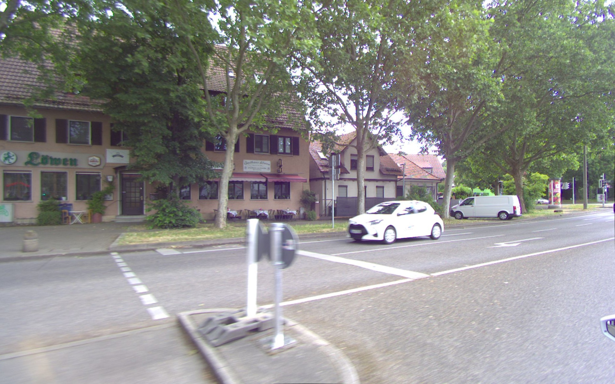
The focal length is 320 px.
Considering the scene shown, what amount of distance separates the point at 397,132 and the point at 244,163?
10.8 meters

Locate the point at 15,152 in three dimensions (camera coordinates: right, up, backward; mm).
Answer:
(-16220, 2216, -17383)

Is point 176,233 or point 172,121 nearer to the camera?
point 176,233

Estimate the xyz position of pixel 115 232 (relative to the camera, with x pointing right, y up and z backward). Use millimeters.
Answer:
(-8398, -1570, -13592)

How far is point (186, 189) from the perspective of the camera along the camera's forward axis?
25.4m

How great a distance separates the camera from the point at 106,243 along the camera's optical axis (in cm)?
1068

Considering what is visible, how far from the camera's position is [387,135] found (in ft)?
74.1

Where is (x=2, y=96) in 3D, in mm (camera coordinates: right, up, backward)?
(-16849, 5134, -17271)

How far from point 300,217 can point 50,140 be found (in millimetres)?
15771

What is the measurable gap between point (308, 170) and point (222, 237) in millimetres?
16349

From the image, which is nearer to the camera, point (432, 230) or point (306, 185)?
point (432, 230)

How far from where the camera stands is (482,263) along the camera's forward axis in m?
7.08

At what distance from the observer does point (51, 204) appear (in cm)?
1748

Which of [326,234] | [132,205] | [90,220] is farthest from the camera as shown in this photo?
[132,205]

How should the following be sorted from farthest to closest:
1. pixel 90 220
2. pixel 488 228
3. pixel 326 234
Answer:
1. pixel 90 220
2. pixel 488 228
3. pixel 326 234

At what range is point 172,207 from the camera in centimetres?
1628

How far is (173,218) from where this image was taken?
51.9ft

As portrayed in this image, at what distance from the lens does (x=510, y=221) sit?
20.6 m

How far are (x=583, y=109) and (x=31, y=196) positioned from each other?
32.7 meters

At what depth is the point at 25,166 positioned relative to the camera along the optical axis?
57.7ft

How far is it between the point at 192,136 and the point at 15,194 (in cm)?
1366

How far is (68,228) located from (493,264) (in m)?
17.5

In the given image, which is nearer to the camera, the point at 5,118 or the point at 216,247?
the point at 216,247
